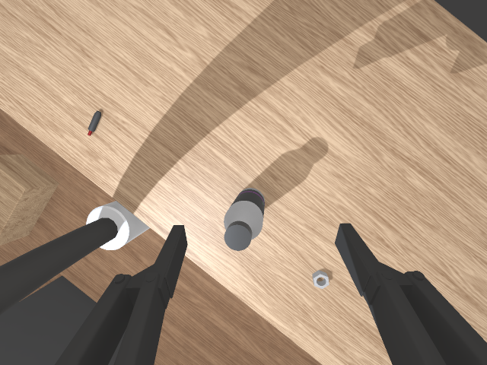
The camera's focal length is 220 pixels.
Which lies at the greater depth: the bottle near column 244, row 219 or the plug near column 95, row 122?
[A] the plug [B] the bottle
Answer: [A]
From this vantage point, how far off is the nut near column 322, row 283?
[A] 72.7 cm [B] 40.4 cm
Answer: [B]
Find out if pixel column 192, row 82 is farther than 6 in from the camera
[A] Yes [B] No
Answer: [A]
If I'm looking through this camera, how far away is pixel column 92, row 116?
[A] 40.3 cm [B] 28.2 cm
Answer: [A]
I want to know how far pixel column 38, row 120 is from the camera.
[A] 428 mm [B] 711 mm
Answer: [A]
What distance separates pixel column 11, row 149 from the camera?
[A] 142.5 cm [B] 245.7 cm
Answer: [A]
